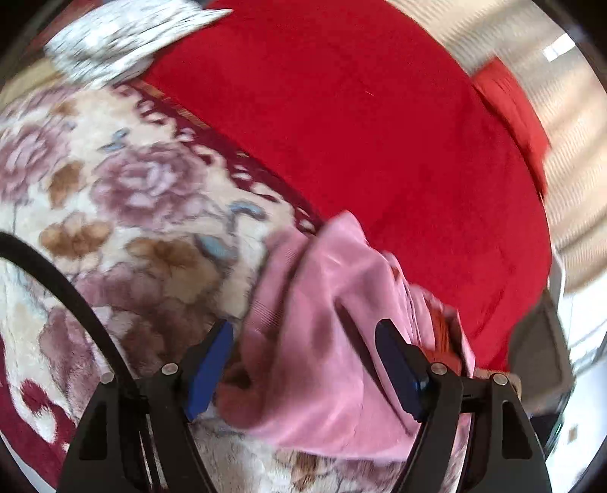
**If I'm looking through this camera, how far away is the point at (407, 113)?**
Depth: 334 mm.

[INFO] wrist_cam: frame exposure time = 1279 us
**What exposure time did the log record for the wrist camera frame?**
1279 us

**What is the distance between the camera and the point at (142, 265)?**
About 137 mm.

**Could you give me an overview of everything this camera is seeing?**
A crumpled pink fabric item sits between the two dark jaws of a gripper, on top of a cream blanket patterned with flowers and dark red trim. Behind it is a large, plain red fabric surface, with a silvery-white bundle at the upper left and a pale ribbed surface at the upper right.

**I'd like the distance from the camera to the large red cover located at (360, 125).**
Roughly 332 mm from the viewpoint.

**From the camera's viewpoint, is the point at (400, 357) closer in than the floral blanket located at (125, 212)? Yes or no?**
yes

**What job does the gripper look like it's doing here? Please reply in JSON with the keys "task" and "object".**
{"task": "handling or picking up a piece of fabric", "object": "pink cloth item"}

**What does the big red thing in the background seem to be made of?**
Soft, plush-looking fabric

